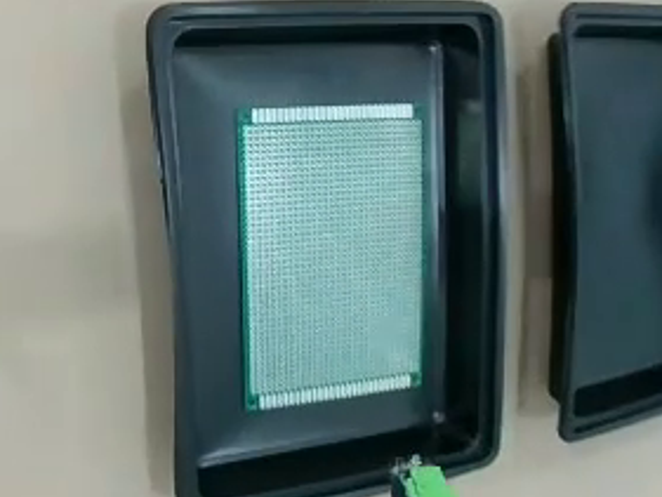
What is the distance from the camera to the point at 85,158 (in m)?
0.292

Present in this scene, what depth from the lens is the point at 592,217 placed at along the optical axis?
38.6cm

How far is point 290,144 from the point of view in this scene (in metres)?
0.321

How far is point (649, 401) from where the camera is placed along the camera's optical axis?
1.285 ft

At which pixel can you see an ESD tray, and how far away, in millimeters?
[215, 312], 319 millimeters

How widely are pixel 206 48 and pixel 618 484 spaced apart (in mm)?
310

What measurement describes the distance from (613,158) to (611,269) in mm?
52

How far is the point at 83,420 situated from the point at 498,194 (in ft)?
0.597

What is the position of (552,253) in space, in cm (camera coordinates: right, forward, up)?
(10.1, 37.8, -0.2)

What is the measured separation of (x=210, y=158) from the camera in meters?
0.308

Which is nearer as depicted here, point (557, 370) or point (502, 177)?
point (502, 177)

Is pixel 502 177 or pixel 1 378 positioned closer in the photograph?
pixel 1 378

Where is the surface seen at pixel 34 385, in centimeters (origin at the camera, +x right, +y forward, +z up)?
(-10.8, 29.7, -5.1)

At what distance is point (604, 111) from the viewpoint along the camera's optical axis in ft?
1.248

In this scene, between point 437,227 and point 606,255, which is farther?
point 606,255

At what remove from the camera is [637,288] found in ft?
1.330

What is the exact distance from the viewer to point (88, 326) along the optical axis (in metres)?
0.302
